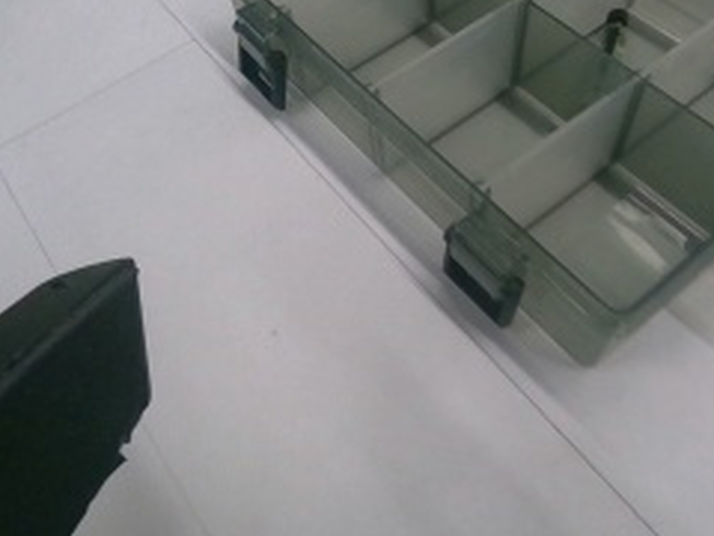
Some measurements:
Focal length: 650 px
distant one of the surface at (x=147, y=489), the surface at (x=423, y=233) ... The surface at (x=423, y=233).
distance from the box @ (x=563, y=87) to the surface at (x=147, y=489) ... 181 mm.
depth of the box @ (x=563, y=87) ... 216 mm.
